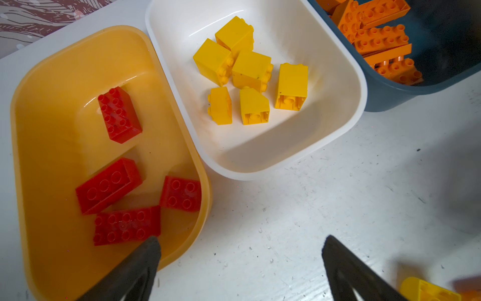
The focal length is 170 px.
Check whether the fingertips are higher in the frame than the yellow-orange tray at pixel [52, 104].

Nope.

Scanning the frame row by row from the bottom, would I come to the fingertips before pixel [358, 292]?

Nope.

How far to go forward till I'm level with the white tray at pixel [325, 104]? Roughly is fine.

5 inches.

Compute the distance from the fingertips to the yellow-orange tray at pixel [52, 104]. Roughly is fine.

11 inches.

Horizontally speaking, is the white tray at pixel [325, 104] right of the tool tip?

Yep.

